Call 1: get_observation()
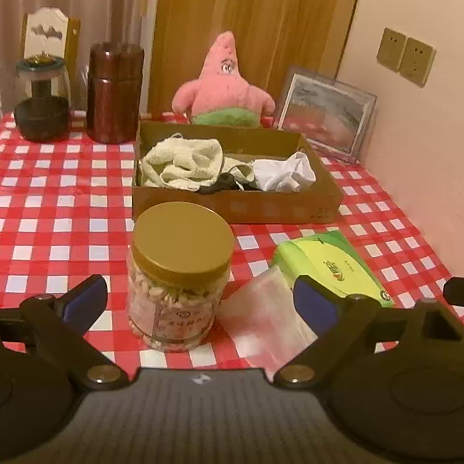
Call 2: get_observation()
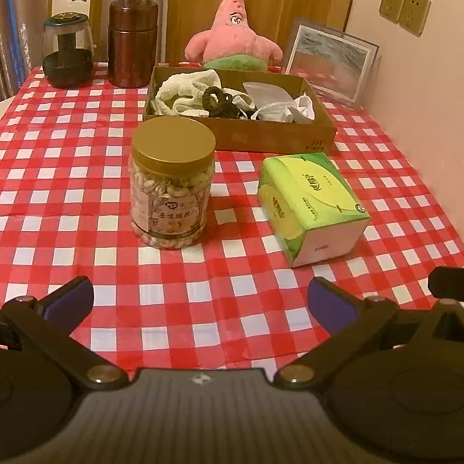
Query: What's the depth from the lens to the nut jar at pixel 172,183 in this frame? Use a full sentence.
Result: The camera is 34.6 centimetres from the nut jar at pixel 172,183.
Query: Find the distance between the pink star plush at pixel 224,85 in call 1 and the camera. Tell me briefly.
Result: Approximately 65.2 centimetres.
